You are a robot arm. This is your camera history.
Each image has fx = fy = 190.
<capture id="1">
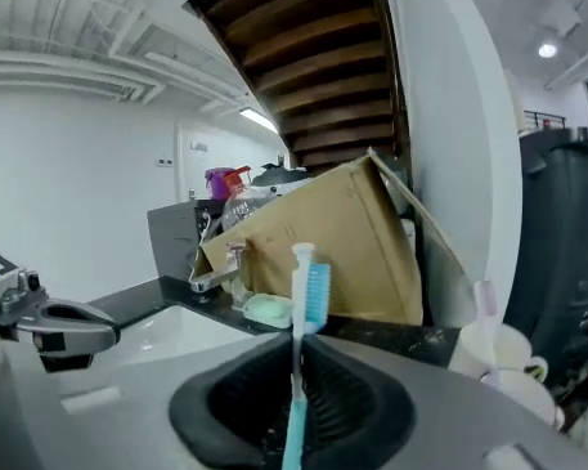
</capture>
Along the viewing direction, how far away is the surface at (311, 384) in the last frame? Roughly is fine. 9 centimeters.
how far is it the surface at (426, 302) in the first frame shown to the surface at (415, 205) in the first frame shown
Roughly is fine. 123 centimeters.
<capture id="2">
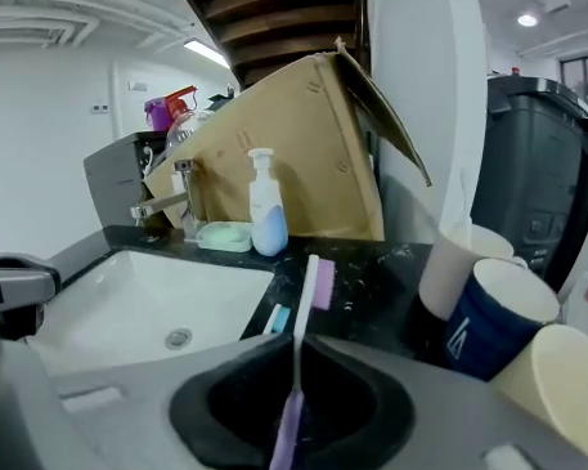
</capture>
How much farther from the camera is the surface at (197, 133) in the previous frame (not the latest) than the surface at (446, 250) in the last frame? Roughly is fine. 232 centimeters.
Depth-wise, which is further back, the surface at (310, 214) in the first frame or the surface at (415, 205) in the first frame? The surface at (310, 214) in the first frame.
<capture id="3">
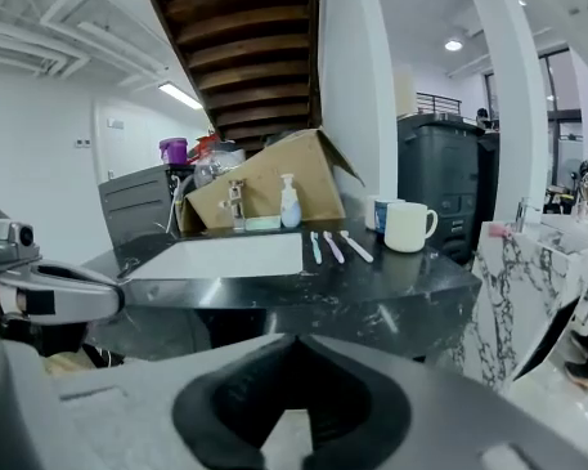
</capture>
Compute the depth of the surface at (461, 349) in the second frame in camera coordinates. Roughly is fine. 10 centimeters.
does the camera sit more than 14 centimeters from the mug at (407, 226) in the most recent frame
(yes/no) Yes.
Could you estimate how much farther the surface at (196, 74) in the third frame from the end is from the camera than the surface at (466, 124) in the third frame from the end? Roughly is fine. 116 centimeters.
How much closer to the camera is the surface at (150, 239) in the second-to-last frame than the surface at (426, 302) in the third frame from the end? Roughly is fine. 69 centimeters.
